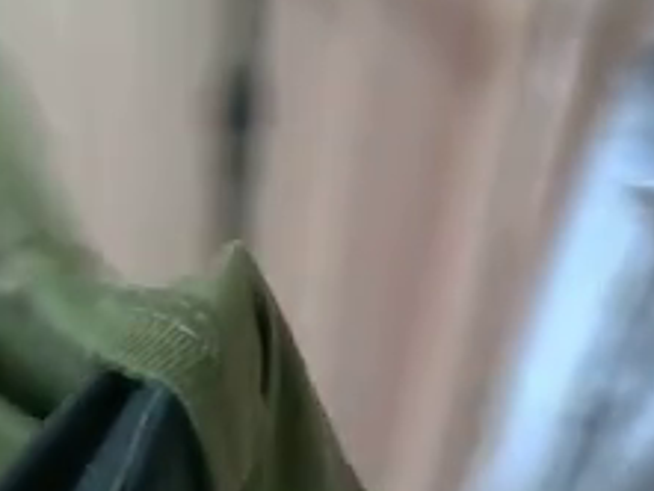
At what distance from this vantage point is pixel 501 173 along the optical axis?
2.970 ft

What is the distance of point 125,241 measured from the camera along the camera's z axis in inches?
52.53

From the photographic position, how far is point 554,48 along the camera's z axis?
32.39 inches

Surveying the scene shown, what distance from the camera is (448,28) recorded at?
868 mm

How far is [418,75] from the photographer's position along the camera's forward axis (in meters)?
0.909

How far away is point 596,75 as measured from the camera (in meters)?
0.809

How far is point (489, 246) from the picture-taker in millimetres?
948
